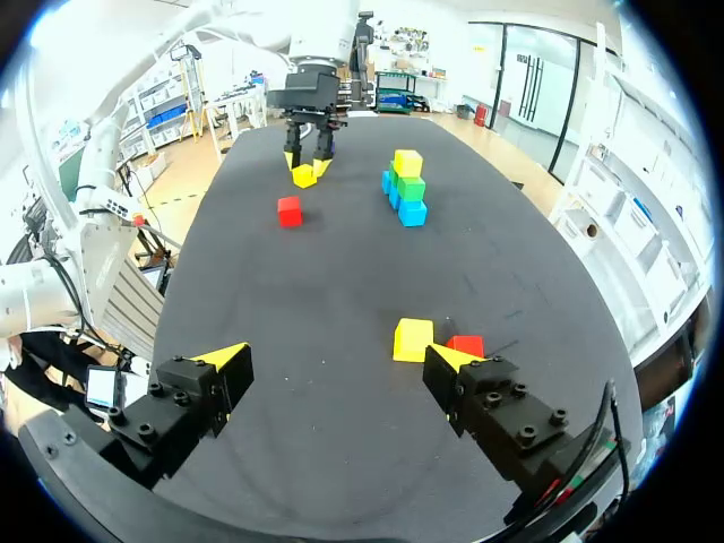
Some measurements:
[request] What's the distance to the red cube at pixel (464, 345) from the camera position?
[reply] 18.2 cm.
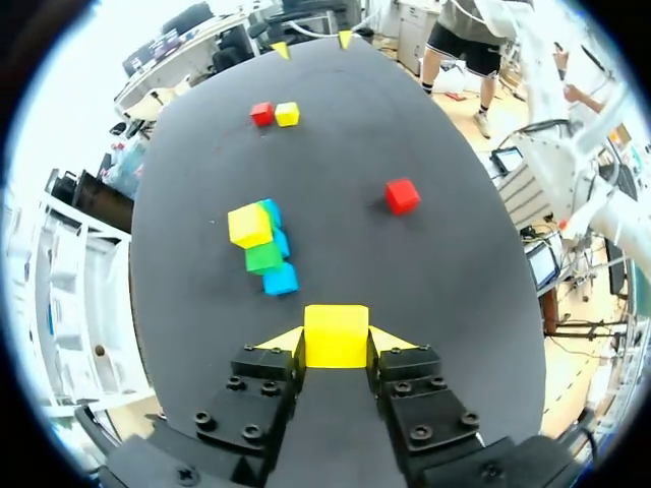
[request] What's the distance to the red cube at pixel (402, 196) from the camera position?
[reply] 24.1 cm.
